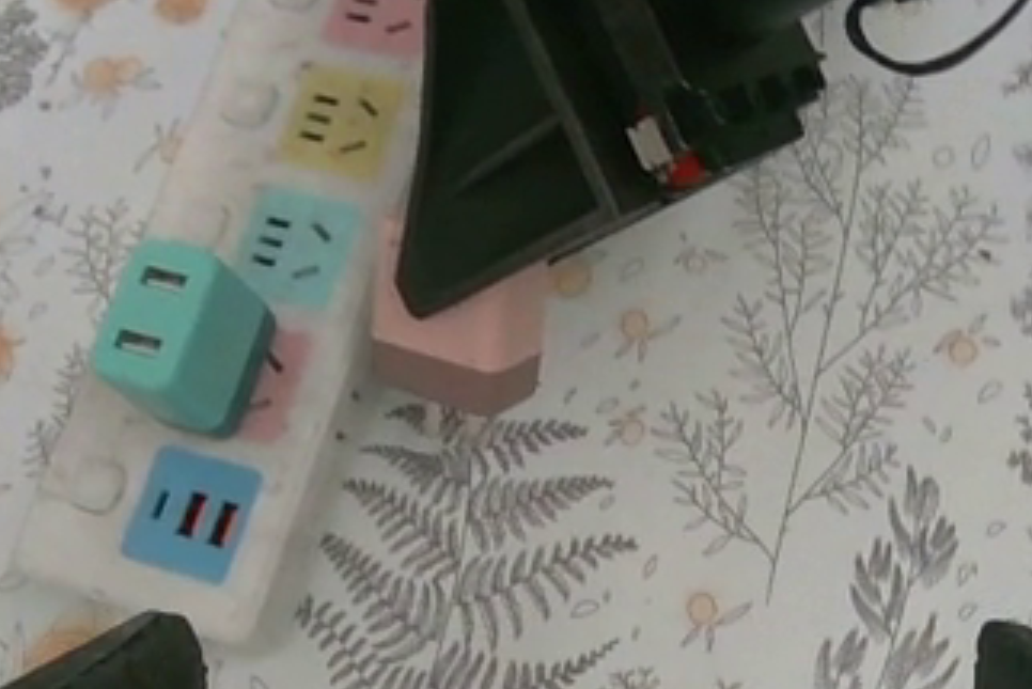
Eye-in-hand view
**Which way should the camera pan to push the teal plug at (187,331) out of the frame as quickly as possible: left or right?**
Right.

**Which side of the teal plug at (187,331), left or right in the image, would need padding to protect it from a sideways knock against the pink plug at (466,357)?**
Right.

